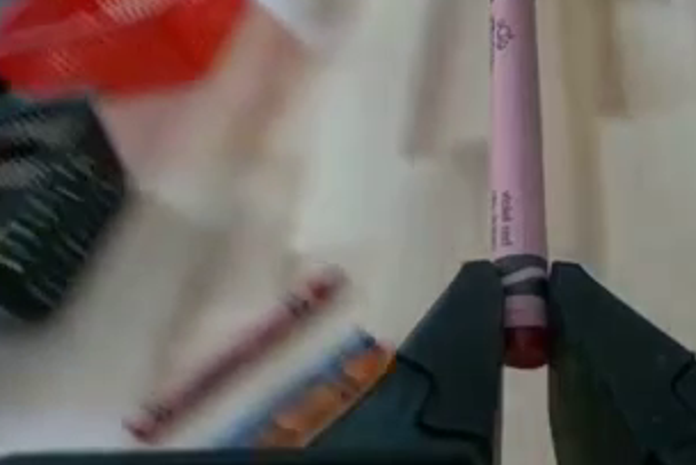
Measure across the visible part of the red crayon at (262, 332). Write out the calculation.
Actual span ≈ 9.2 cm
Endpoints: (135, 434), (340, 272)
Span in the image = √((340 − 135)² + (434 − 272)²) = 261 px
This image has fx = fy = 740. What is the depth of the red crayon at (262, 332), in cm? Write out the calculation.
Distance from the camera = focal length × actual span / span in the image = 740 × 9.2 / 261 = 26.1 cm
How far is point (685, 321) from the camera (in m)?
0.23
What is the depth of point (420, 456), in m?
0.04
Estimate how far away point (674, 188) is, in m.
0.26
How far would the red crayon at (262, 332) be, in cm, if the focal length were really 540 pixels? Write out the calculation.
Distance from the camera = focal length × actual span / span in the image = 540 × 9.2 / 261 = 19.0 cm
